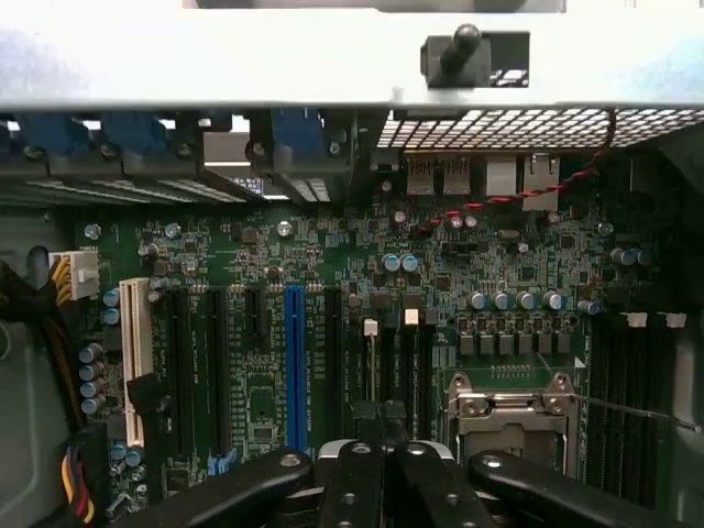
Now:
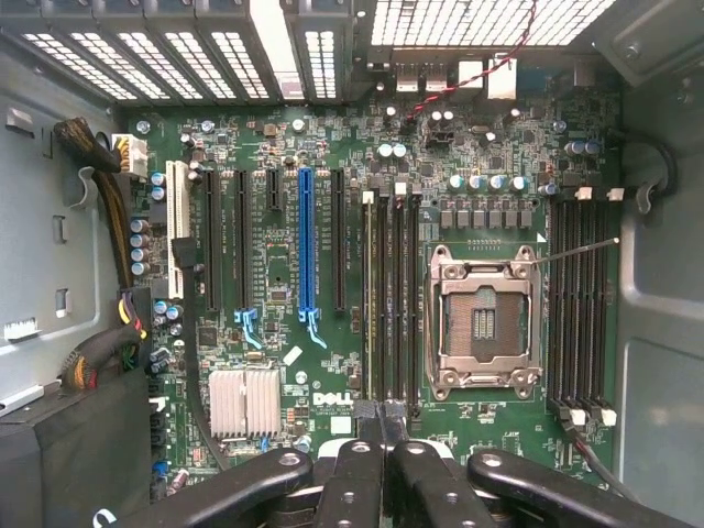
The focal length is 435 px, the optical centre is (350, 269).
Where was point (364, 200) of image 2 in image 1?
[366, 329]
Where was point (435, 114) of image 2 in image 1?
[454, 223]
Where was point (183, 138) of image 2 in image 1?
[141, 248]
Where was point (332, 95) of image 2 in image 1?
[326, 198]
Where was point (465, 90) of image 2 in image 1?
[495, 201]
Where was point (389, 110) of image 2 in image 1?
[398, 215]
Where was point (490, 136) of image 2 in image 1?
[520, 246]
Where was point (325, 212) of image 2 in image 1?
[317, 335]
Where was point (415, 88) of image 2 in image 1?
[430, 191]
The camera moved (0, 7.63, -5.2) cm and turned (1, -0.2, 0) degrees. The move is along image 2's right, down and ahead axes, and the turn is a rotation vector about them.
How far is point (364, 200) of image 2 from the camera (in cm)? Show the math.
In image 1: (366, 329)
Lens distortion: small
Corrected for the turn = (366, 329) rotated by (-1, 0.2, 0) degrees = (368, 337)
Parallax in y = 337 - 200 = 137 px
Pixels from centre = 337 - 269 = 68 px
Depth = (focal length * move down - pixels from centre * move ahead) / parallax = (435 * 7.63 - 68 * (-5.2)) / 137 = (3319.05 - (-353.6)) / 137 = 3672.65 / 137 = 26.8 cm
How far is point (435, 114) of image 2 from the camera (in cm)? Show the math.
In image 1: (454, 223)
Lens distortion: small
Corrected for the turn = (454, 223) rotated by (-1, 0.2, 0) degrees = (455, 231)
Parallax in y = 231 - 114 = 117 px
Pixels from centre = 231 - 269 = -38 px
Depth = (focal length * move down - pixels from centre * move ahead) / parallax = (435 * 7.63 - (-38) * (-5.2)) / 117 = (3319.05 - 197.6) / 117 = 3121.45 / 117 = 26.7 cm
